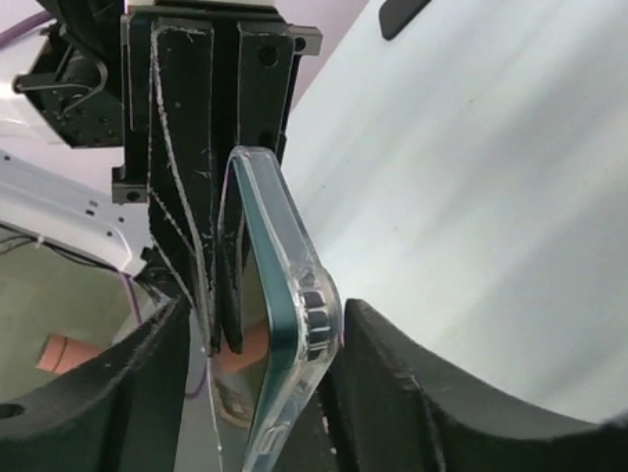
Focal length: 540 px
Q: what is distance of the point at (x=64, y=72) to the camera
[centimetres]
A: 31.4 cm
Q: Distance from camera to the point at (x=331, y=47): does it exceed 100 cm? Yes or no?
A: no
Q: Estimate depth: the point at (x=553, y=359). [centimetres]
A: 31.4 cm
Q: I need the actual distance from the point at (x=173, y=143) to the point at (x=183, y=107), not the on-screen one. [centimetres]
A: 1.4 cm
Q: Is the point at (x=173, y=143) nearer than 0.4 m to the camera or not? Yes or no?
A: yes
